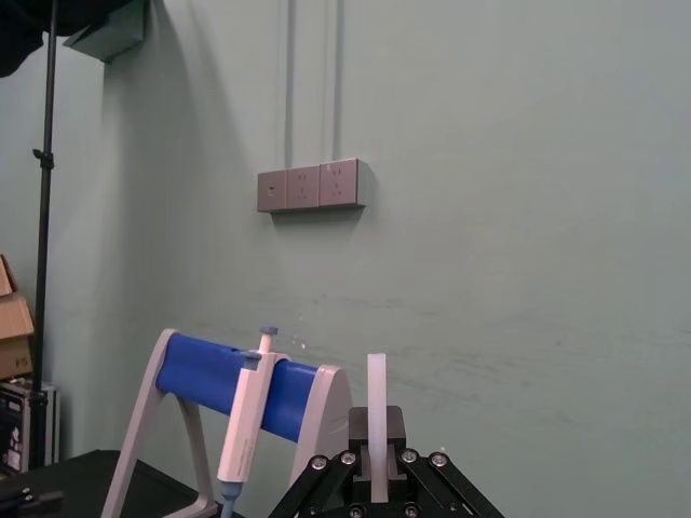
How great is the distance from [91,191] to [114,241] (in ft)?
0.787

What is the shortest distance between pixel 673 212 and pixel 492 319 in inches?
11.19

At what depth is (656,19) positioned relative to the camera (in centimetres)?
57.7

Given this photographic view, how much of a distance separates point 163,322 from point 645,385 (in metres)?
1.101

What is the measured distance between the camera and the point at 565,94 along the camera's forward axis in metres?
0.635

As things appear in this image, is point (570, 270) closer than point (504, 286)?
Yes

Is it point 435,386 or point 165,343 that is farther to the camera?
point 435,386

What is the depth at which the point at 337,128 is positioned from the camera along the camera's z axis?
2.833 feet

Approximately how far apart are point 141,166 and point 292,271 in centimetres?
67.4

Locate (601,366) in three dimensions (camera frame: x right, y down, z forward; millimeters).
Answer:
(358, 143, 599)

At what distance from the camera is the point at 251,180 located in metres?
0.999

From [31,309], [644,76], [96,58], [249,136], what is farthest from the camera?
[31,309]

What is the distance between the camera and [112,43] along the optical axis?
4.206 ft

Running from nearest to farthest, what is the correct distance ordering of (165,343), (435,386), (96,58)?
1. (165,343)
2. (435,386)
3. (96,58)

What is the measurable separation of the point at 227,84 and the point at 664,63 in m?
0.895

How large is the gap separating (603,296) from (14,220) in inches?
85.32

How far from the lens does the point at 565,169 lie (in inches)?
24.90

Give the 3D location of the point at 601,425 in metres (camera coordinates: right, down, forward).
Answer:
(0.357, 0.227, 0.597)

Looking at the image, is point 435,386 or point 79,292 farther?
point 79,292

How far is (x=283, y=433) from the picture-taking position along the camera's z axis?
1.307 feet

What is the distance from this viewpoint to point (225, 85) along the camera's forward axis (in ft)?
3.478

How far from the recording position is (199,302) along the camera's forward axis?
3.584 feet

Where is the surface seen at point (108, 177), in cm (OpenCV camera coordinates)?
(-78.1, -28.6, 136.7)
